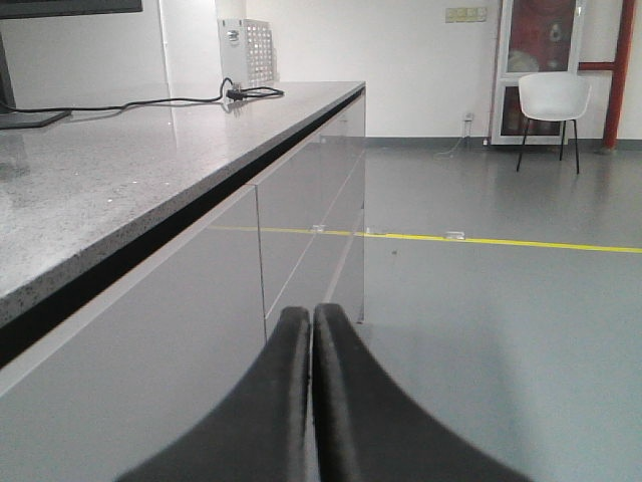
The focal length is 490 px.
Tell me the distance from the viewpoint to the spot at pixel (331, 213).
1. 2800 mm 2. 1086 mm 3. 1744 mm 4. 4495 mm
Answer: 2
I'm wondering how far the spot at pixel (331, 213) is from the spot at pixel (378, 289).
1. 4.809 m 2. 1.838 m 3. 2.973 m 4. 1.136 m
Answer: 4
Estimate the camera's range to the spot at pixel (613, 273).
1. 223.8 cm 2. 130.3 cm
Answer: 1
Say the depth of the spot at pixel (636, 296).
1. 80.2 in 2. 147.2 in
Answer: 1
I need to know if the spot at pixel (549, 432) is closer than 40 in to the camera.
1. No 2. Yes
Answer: 1
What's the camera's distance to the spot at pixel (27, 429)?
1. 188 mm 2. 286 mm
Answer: 2
